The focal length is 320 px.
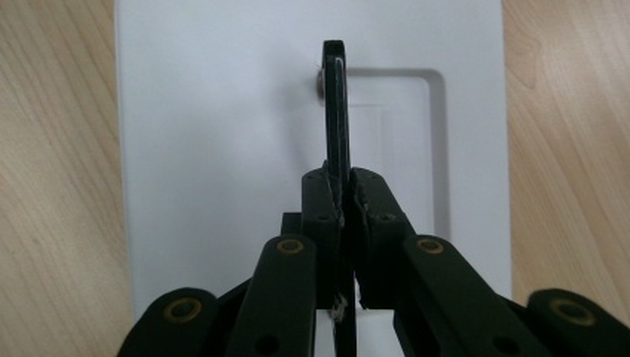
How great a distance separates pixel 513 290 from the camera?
7.38 inches

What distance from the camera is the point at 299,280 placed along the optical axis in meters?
0.06

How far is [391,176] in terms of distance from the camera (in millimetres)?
168

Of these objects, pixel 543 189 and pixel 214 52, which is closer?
pixel 214 52

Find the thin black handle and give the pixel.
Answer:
(336,104)

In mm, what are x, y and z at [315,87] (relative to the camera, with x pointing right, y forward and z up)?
(1, 156, 44)

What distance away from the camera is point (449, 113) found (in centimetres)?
17.0

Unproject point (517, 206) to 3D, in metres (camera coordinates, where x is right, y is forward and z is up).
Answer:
(0.119, 0.187, -0.016)

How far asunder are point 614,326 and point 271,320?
57mm

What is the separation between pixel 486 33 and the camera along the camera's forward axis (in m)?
0.17

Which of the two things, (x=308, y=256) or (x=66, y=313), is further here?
(x=66, y=313)

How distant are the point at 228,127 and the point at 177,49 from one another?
3.9 centimetres

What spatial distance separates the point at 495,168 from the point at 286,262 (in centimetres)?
15.5

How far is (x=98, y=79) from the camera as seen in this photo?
0.503ft

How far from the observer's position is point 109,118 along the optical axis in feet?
0.51

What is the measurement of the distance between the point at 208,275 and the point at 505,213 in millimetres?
163

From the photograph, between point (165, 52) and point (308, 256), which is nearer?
point (308, 256)

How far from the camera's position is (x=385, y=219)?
0.08 m
